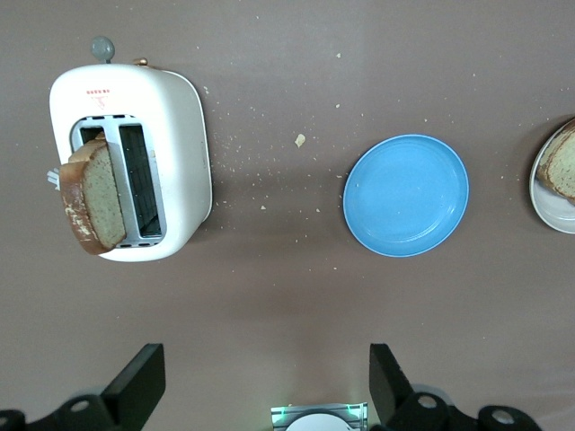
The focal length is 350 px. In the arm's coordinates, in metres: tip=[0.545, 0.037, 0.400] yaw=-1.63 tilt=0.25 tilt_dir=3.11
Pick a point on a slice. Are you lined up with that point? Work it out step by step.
Slice: pixel (88, 190)
Going straight down, the gripper lands at: (281, 172)
Offset right in the picture ≈ -0.181 m
Offset up in the picture ≈ 0.032 m (as if seen from straight overhead; perspective puts the point's pixel below the landing spot)
Picture right, in the arm's axes = (cos(yaw), sin(yaw)) = (cos(-1.63), sin(-1.63)) = (-0.059, -0.998)
Picture up, in the arm's axes = (-sin(yaw), cos(yaw)) = (0.998, -0.059)
Move = offset right × picture right + offset up × picture up = -0.181 × (-0.059, -0.998) + 0.032 × (0.998, -0.059) = (0.043, 0.179) m
New position = tip + move = (0.545, 0.037) + (0.043, 0.179) = (0.588, 0.216) m
Length of the move = √(0.043² + 0.179²) = 0.184 m
Lined up (within 0.02 m)? 0.184 ≥ 0.02, so no
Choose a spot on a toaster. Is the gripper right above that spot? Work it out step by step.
Toaster: pixel (145, 107)
Going straight down, the gripper lands at: (281, 172)
Offset right in the picture ≈ -0.139 m
Offset up in the picture ≈ 0.106 m
Picture right, in the arm's axes = (cos(yaw), sin(yaw)) = (cos(-1.63), sin(-1.63)) = (-0.059, -0.998)
Picture up, in the arm's axes = (-sin(yaw), cos(yaw)) = (0.998, -0.059)
Move = offset right × picture right + offset up × picture up = -0.139 × (-0.059, -0.998) + 0.106 × (0.998, -0.059) = (0.114, 0.132) m
New position = tip + move = (0.545, 0.037) + (0.114, 0.132) = (0.659, 0.169) m
Length of the move = √(0.114² + 0.132²) = 0.174 m
Lined up (within 0.02 m)? 0.174 ≥ 0.02, so no
